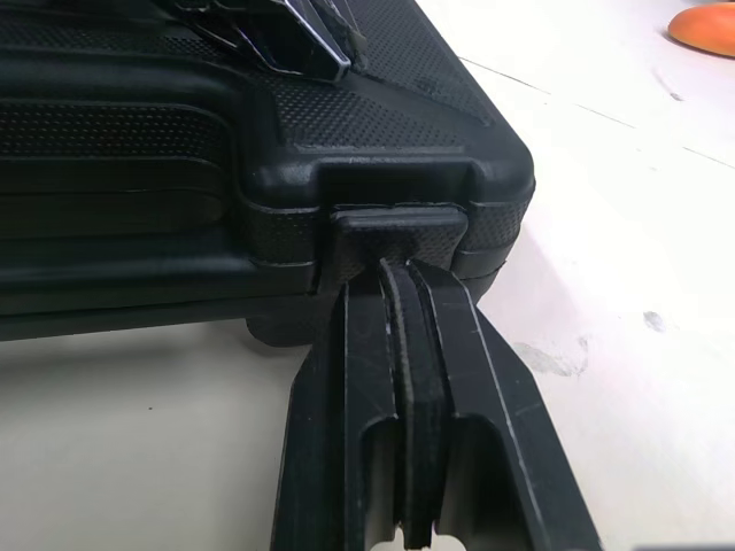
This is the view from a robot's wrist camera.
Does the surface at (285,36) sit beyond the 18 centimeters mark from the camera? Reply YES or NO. NO
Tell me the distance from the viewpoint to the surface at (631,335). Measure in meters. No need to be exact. 0.16 meters
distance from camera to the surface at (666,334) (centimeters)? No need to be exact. 16 centimeters
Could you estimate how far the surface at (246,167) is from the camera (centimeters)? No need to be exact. 8 centimeters
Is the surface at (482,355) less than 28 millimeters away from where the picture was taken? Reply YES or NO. NO
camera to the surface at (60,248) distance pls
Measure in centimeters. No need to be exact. 8 centimeters
